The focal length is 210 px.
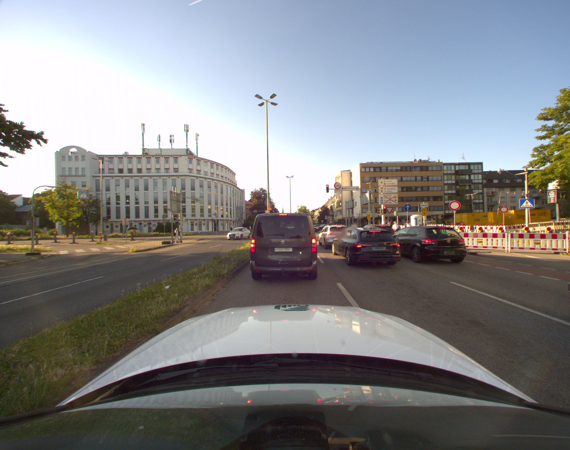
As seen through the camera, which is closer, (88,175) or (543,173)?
(543,173)

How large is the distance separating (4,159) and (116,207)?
5350cm

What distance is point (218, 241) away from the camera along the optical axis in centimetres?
2376

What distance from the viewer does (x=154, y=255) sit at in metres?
12.8

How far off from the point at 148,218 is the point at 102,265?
54.9 metres

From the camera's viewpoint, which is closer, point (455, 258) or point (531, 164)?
point (455, 258)

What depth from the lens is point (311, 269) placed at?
5521mm

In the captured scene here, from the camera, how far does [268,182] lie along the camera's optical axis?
2144 centimetres

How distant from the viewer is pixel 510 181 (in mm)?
62106

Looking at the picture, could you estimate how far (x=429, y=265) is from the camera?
7.91 m

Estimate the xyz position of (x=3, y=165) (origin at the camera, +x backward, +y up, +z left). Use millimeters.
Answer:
(-11065, 2987, 14799)

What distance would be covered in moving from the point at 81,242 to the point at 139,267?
108ft

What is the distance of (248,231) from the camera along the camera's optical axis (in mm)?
27118

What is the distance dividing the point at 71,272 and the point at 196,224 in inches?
2140

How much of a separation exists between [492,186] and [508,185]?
15.2ft

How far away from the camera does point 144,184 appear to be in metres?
56.7

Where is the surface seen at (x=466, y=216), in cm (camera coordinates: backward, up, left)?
(-3516, 115, -2921)

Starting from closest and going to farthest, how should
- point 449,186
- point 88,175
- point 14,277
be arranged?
point 14,277, point 88,175, point 449,186

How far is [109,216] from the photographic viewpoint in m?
55.7

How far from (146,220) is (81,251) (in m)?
42.5

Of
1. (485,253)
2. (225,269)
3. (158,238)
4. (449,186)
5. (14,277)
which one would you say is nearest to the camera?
(225,269)

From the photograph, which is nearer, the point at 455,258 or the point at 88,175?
the point at 455,258

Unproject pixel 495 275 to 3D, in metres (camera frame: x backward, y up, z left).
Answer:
(-6.25, -1.49, -6.04)
